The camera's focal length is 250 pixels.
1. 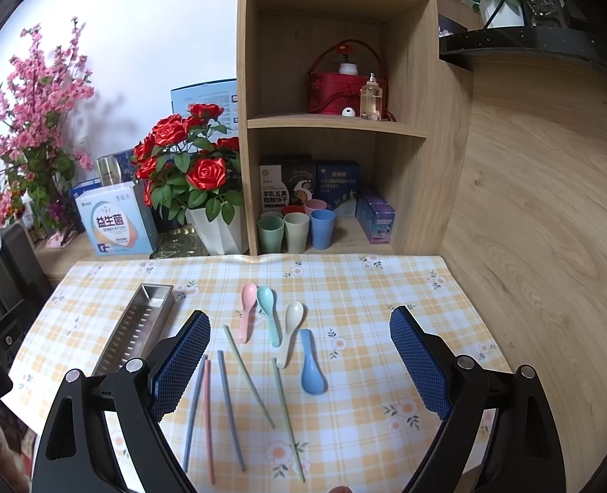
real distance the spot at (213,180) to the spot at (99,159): 58 centimeters.
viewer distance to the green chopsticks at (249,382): 36 centimeters.
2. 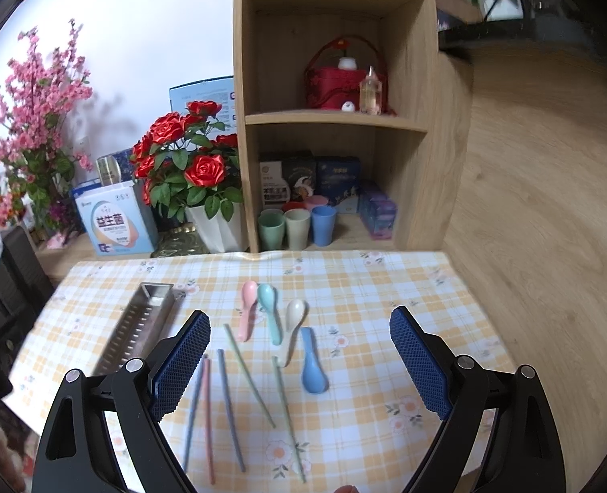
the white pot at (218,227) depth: 58 centimeters.
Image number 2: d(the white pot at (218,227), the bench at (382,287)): 42 centimeters.
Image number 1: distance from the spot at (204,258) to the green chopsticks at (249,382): 38 centimeters.
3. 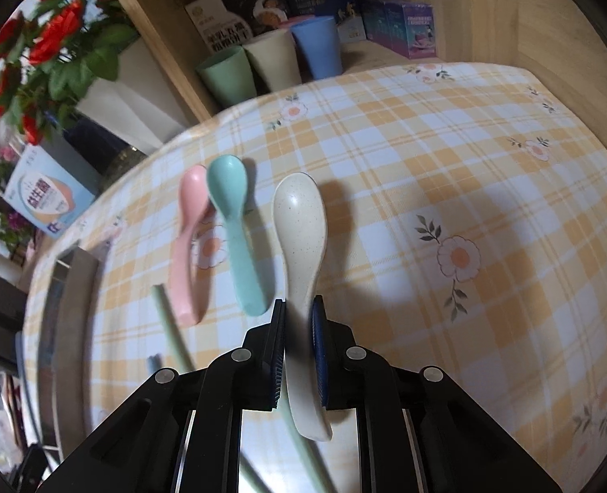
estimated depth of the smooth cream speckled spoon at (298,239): 13 centimeters.
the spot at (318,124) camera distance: 23 centimeters.
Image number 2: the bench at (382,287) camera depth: 55 centimeters.
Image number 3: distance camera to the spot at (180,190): 21 centimeters.
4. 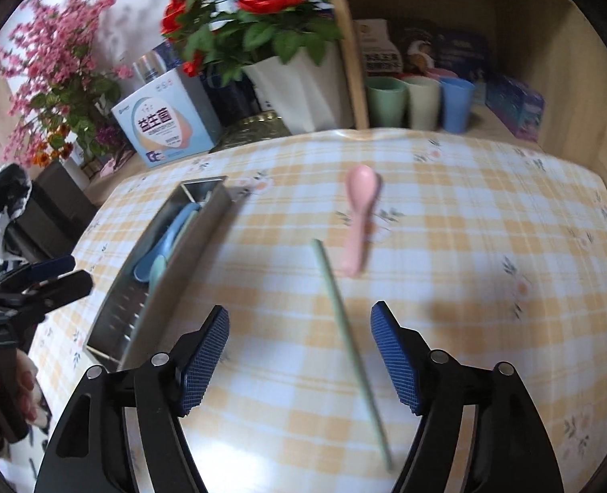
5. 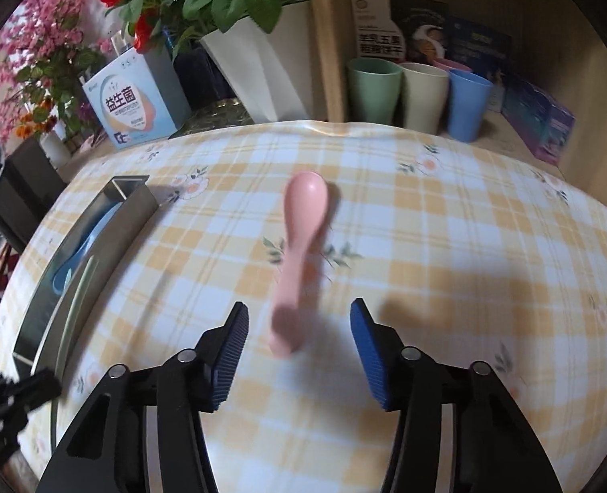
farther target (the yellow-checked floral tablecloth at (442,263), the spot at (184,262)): The spot at (184,262).
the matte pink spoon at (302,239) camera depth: 19 centimeters.
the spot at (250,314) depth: 16 centimeters.
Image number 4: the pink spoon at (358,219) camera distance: 24 centimeters.
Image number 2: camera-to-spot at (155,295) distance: 50 centimeters.
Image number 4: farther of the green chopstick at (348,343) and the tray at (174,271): The tray.
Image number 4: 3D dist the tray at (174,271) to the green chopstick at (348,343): 19 centimeters.
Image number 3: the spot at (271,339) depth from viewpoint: 9 centimeters.
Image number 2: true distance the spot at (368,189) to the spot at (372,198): 8 centimeters.
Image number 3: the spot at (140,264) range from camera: 21 centimeters.
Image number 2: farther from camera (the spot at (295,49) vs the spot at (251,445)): The spot at (295,49).
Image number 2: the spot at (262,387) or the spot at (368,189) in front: The spot at (262,387).
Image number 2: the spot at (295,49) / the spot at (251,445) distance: 99 centimeters.
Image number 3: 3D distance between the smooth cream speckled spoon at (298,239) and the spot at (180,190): 15 centimeters.
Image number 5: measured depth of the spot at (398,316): 15 centimeters.
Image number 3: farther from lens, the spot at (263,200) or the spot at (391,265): The spot at (263,200).
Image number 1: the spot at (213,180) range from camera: 45 centimeters.
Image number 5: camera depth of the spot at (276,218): 21 centimeters.
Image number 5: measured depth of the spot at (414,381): 6 centimeters.
